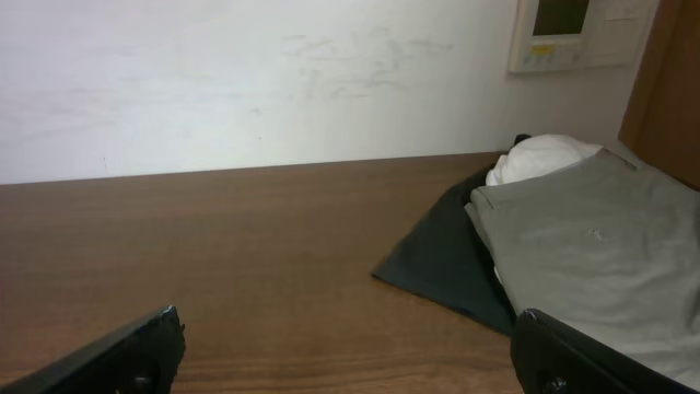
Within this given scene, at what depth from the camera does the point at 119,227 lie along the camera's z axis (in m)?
0.472

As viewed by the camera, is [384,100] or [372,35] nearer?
[372,35]

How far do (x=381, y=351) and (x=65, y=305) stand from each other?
0.313 m

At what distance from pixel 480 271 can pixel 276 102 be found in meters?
0.398

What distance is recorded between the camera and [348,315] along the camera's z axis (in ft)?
1.072

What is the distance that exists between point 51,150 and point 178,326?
65.8 centimetres

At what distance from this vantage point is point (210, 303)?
34.5 centimetres

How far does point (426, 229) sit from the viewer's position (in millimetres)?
440

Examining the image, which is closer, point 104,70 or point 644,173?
point 644,173

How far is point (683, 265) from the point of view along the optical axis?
328 millimetres

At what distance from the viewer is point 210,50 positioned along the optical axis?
526 millimetres

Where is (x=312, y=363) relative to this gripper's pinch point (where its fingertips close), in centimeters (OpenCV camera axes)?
(-2.7, 10.0, 18.8)

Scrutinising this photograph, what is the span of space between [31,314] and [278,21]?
45.8 centimetres

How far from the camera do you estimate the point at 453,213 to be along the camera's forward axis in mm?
468

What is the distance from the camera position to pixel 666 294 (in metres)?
0.307

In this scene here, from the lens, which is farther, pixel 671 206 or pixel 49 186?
pixel 49 186

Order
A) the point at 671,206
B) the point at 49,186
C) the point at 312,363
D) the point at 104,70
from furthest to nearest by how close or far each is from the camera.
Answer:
the point at 49,186
the point at 104,70
the point at 671,206
the point at 312,363

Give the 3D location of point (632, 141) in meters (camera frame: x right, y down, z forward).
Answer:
(0.526, -0.099, 0.647)

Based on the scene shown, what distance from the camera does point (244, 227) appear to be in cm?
46.3

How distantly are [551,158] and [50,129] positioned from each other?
76.8 cm

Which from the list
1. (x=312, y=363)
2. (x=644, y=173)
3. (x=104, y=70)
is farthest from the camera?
(x=104, y=70)

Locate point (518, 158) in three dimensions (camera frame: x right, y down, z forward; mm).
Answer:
(255, -55, 523)

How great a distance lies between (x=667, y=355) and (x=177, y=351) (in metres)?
0.344

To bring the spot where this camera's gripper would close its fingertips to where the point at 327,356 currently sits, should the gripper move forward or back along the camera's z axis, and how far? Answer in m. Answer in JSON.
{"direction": "forward", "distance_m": 0.195}

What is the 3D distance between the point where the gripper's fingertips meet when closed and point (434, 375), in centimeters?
21.6

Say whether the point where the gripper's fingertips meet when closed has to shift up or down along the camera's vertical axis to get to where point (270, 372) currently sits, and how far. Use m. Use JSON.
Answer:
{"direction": "down", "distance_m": 0.104}

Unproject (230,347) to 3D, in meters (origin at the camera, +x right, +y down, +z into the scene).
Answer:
(-0.099, 0.129, 0.299)
